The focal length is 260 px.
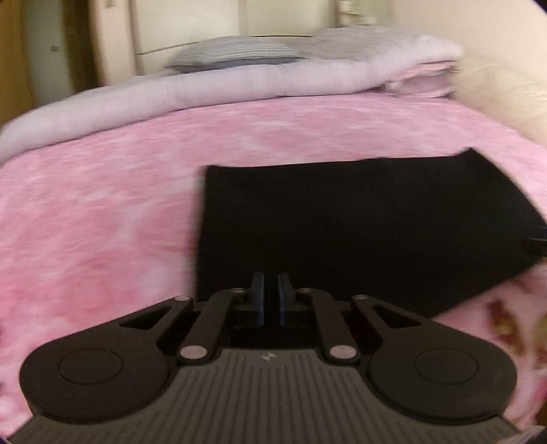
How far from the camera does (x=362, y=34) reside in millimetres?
864

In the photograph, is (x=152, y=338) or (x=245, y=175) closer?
(x=152, y=338)

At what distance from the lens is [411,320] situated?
0.07 meters

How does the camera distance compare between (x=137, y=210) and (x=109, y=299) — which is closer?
(x=109, y=299)

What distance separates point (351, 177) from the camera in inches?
10.59

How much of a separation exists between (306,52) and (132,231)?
120.7cm

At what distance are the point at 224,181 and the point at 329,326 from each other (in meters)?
0.22

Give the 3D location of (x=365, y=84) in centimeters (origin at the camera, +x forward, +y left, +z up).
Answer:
(74.1, -33.3, 45.6)

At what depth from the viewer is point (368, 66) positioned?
2.290ft

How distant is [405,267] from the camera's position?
0.572ft

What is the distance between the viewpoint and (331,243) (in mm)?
198

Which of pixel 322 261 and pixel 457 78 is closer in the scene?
pixel 322 261

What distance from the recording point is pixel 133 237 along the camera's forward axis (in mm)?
247

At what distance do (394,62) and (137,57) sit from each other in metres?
1.83

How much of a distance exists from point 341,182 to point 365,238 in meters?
0.08

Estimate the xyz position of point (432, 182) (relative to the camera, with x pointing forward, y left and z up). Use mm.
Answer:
(262, -201, 43)

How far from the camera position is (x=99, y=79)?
148.1cm

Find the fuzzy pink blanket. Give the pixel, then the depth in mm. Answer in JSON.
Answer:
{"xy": [103, 212], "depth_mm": 291}
